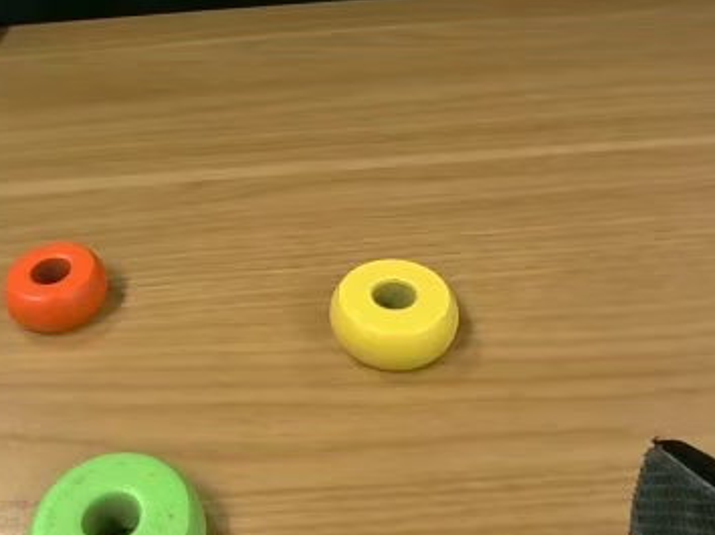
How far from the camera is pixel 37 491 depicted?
0.860 feet

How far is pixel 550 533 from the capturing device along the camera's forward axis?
258 millimetres

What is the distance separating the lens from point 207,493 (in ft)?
0.868

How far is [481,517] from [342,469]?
4.7cm

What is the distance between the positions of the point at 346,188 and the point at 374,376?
125 mm

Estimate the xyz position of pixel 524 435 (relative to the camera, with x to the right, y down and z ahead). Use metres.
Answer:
(0.057, 0.057, 0.286)

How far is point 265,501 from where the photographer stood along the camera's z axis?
26.3 centimetres

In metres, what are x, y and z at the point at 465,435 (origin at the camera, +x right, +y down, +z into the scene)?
(0.037, 0.058, 0.286)

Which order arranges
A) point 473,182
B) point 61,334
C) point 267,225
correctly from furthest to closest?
point 473,182 > point 267,225 > point 61,334

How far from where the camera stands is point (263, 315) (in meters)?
0.329

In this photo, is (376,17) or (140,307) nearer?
(140,307)

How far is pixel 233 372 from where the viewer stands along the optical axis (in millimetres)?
305

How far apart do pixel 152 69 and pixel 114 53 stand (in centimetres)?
4.4

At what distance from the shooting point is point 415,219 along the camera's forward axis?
14.97 inches

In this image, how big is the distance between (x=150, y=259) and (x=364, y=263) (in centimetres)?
9.8

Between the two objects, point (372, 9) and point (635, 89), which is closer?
point (635, 89)

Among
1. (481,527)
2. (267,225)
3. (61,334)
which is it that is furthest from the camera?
(267,225)

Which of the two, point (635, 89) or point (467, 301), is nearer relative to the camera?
point (467, 301)

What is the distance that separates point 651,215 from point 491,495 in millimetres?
179

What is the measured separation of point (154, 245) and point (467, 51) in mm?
266

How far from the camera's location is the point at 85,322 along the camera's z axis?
1.058 feet

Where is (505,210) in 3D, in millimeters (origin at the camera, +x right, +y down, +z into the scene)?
(70, -28, 386)

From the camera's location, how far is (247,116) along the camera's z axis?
0.458 m
